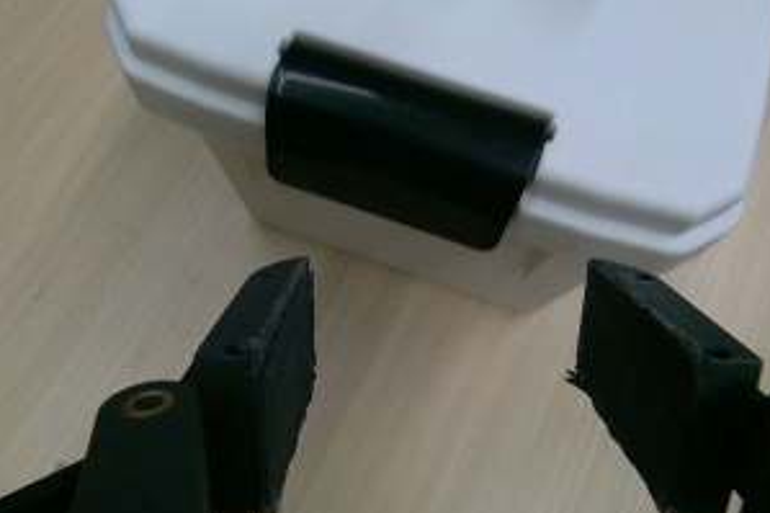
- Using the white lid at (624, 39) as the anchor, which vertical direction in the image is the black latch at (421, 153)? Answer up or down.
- down
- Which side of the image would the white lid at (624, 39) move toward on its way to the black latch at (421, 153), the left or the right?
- left
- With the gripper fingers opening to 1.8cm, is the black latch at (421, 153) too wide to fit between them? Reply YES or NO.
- YES
